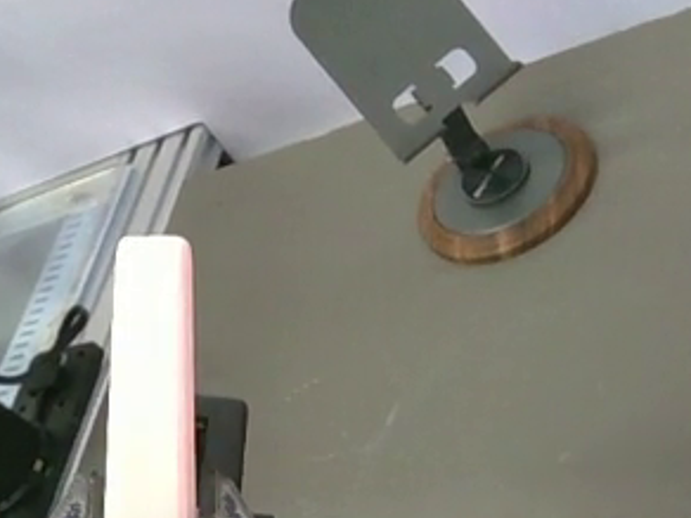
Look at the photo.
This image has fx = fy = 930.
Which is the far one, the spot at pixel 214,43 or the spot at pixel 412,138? the spot at pixel 214,43
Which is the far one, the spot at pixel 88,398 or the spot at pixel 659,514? the spot at pixel 88,398
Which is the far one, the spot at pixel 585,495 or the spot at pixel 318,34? the spot at pixel 318,34
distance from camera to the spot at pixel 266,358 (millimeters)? about 531 mm
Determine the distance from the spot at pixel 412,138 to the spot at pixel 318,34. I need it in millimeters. about 68 mm
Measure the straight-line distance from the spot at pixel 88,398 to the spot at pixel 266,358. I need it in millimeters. about 142 mm
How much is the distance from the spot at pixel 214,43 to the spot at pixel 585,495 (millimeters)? about 428 mm
